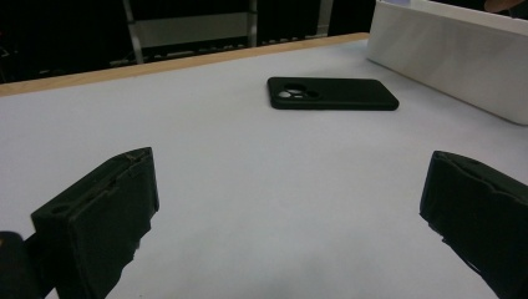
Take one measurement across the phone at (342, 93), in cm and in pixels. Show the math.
Actual size ~ 16.3 cm
Edge pixels: (269, 92), (392, 94)
Apparent size = sqrt((392 - 269)**2 + (94 - 92)**2) = 123 px
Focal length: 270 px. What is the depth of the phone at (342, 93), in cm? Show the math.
Distance = focal length * actual size / apparent size = 270 * 16.3 / 123 = 35.8 cm
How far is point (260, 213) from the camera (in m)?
0.203
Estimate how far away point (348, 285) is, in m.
0.163
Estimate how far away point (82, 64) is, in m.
1.537
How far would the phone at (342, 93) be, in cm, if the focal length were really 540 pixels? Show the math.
Distance = focal length * actual size / apparent size = 540 * 16.3 / 123 = 71.6 cm
